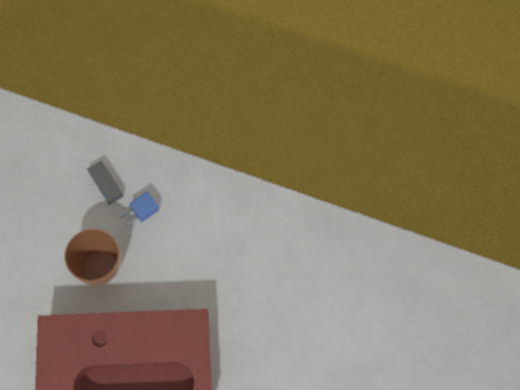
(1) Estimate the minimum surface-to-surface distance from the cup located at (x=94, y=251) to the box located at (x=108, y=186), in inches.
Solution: 2
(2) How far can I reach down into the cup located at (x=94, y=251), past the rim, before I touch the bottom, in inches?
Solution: 2
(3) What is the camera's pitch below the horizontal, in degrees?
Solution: 68
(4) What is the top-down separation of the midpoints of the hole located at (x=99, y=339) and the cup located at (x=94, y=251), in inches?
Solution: 4
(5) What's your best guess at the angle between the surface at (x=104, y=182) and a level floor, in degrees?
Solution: 0
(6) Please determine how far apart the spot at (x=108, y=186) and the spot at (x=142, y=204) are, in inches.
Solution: 2
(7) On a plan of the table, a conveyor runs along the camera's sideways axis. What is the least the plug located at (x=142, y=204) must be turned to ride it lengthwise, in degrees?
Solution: 38
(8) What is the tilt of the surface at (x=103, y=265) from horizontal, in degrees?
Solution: 0
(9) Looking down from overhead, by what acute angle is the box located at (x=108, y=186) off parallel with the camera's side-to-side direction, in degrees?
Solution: 56
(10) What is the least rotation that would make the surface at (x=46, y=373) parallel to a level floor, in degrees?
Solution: 0
